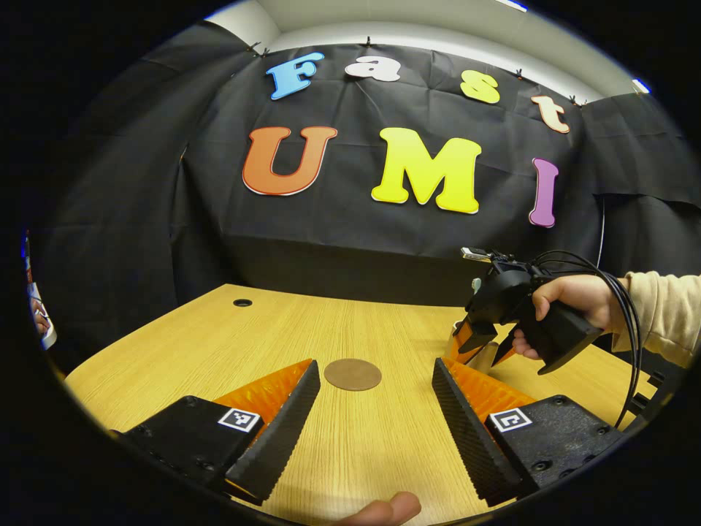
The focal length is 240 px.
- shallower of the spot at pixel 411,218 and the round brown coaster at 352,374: The round brown coaster at 352,374.
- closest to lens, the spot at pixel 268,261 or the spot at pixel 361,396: The spot at pixel 361,396.
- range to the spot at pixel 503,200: 63 cm.
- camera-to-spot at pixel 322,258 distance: 66 cm.
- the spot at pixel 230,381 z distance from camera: 25 cm.
